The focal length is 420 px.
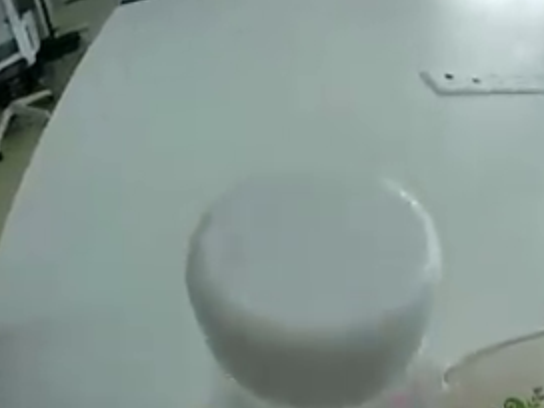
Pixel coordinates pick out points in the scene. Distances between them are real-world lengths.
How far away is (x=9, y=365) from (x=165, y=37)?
1.771ft

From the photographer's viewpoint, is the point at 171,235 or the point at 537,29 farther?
the point at 537,29

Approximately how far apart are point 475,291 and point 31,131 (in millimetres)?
2391

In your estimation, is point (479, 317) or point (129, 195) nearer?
point (479, 317)

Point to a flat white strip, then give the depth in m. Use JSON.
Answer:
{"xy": [515, 85], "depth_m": 0.441}

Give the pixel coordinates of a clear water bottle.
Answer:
[315,365]

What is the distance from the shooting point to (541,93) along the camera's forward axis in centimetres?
43.2

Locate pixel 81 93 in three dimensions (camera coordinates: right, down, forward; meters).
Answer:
(-0.255, -0.152, 0.508)

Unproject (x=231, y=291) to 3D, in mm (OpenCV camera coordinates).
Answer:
(-5, 10, 46)

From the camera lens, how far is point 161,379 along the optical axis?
0.714 ft

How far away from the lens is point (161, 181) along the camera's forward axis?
1.138 feet

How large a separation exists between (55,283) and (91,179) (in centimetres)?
11.6

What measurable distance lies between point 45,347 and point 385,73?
0.435 meters

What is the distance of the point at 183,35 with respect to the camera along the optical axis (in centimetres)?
61.7

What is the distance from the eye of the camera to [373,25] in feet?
1.950

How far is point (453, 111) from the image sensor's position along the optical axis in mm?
397

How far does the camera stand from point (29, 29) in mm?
1820

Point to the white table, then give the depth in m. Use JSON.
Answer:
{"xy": [275, 125], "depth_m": 0.392}

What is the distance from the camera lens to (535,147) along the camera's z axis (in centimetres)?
34.8

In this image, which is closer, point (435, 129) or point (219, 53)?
point (435, 129)
